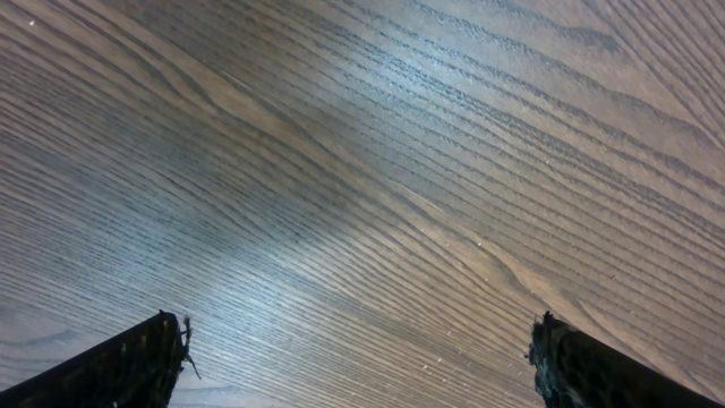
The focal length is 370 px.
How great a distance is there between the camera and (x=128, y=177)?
174mm

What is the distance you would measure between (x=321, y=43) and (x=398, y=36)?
0.035 metres

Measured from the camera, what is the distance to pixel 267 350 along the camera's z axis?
0.223 metres

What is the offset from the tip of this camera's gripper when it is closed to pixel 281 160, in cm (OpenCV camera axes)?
(-3.9, -5.5, 8.6)

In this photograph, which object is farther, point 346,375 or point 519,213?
point 346,375

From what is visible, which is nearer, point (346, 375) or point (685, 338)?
point (346, 375)

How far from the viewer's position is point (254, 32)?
15.9cm

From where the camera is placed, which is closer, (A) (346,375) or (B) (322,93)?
(B) (322,93)

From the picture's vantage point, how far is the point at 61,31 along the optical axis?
0.489ft

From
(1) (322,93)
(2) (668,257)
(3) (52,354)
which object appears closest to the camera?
(1) (322,93)

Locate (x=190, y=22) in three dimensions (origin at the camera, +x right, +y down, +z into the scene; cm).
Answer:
(-7.3, -7.7, 15.4)

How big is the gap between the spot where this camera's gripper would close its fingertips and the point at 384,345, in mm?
149

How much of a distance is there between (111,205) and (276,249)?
0.270 feet

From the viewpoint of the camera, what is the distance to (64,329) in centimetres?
19.9

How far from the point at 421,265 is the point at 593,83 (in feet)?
0.433

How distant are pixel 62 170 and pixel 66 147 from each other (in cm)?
1.1

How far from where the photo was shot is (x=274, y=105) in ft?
0.561

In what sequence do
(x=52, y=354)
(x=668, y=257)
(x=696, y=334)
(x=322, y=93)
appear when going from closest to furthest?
(x=322, y=93), (x=52, y=354), (x=668, y=257), (x=696, y=334)

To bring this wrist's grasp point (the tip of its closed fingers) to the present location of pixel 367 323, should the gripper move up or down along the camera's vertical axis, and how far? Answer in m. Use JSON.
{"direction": "down", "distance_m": 0.039}

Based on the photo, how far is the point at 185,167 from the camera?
176 mm

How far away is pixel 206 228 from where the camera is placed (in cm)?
18.9

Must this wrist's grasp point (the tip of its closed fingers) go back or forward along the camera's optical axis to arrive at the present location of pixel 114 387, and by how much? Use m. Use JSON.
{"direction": "back", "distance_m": 0.023}

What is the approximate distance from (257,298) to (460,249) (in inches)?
4.71

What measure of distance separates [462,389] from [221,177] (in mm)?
215

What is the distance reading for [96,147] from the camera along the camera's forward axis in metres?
0.167

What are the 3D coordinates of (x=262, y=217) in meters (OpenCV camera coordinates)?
(-0.052, 0.006, 0.190)

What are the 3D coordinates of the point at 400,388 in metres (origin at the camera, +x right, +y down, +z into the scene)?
(0.025, 0.125, 0.250)
